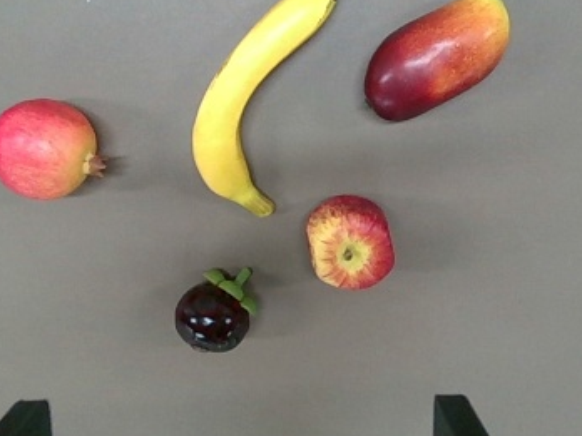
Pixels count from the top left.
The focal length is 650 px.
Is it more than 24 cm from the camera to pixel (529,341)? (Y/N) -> Y
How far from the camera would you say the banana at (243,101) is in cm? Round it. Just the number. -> 48
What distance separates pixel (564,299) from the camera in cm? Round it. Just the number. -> 57
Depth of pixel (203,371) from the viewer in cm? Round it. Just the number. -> 60
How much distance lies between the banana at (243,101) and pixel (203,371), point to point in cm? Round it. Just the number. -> 26
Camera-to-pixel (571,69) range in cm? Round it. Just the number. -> 51
